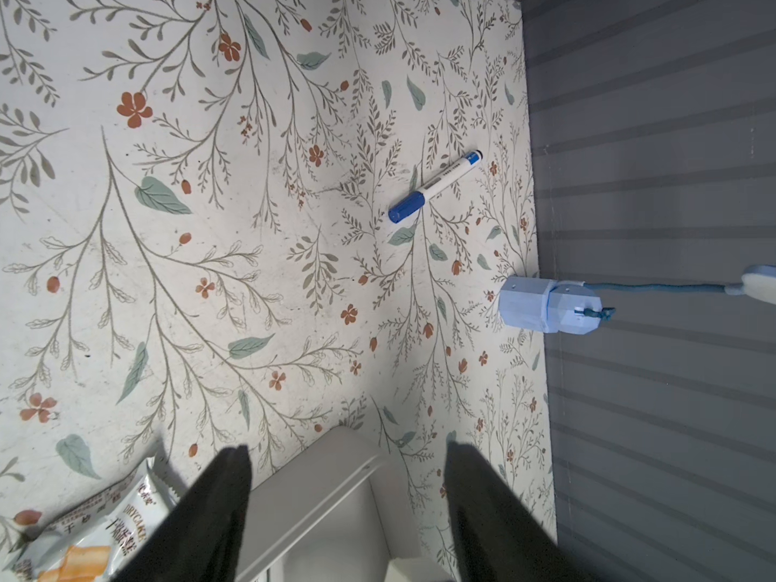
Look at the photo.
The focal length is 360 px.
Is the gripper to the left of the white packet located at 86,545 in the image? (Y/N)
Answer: N
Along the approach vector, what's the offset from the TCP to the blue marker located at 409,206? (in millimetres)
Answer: 257 mm
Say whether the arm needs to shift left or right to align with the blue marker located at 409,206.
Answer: right
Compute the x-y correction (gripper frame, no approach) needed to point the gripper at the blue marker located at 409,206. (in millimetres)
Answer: right by 63 mm, down by 23 mm
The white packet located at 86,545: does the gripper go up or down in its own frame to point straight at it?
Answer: down
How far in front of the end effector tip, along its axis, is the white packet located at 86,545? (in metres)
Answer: 0.046 m
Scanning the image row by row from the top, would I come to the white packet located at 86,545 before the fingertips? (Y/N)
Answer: N
